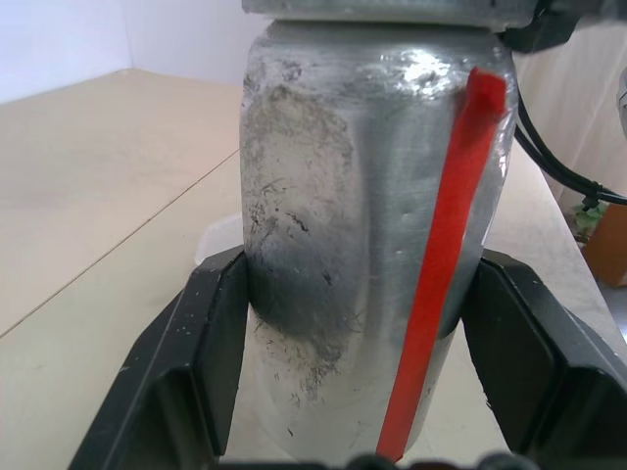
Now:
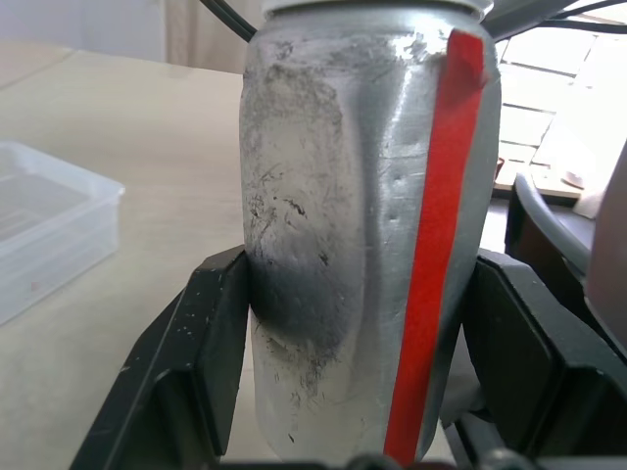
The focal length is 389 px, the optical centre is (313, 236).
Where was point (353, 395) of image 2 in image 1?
moved
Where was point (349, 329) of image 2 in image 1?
moved
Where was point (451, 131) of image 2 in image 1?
moved
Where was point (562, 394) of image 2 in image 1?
on the gripper
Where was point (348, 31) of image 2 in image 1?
moved
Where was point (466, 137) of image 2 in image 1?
moved
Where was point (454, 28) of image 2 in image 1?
moved
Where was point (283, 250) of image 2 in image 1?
moved
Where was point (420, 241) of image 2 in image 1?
moved
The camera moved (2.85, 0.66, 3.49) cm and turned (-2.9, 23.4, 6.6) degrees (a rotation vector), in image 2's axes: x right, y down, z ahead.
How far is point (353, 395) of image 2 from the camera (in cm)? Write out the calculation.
Match in image 1: it moved, so can't triangulate
Depth by eye ≈ 8.0 cm
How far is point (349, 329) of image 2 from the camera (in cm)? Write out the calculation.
Match in image 1: it moved, so can't triangulate
Depth by eye ≈ 7.3 cm
